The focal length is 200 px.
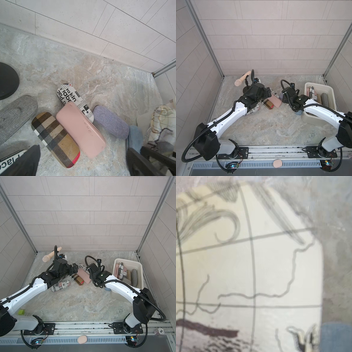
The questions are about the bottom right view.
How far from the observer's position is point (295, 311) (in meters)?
0.063

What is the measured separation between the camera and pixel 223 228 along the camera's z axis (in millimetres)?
62

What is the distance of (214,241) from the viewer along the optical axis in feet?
0.200

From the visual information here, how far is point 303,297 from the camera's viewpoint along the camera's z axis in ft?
0.211

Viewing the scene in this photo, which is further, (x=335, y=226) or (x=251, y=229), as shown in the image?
(x=335, y=226)

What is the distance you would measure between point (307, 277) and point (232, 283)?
0.022 meters

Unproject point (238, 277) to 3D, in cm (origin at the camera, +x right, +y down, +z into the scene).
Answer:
(-0.8, 0.4, 6.0)

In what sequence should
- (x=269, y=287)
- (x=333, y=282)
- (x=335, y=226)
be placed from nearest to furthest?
(x=269, y=287) < (x=333, y=282) < (x=335, y=226)

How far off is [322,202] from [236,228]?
33.3cm

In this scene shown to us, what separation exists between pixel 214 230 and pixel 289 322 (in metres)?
0.034

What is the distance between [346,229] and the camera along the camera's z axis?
35.1cm

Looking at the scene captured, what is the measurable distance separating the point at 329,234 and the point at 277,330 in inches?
11.90

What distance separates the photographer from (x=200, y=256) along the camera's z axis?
2.37 inches

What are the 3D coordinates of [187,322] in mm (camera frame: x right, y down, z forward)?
(-24, 17, 58)

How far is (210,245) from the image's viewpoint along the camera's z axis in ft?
0.199

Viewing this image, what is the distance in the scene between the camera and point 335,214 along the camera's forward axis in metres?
0.363

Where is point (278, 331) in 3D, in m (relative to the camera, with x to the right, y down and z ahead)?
(0.004, 0.019, 0.061)

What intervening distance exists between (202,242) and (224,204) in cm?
1.2

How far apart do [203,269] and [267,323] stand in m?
0.025

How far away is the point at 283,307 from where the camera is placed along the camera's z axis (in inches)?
2.43

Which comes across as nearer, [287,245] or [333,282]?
[287,245]

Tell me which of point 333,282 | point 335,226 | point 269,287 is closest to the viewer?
point 269,287
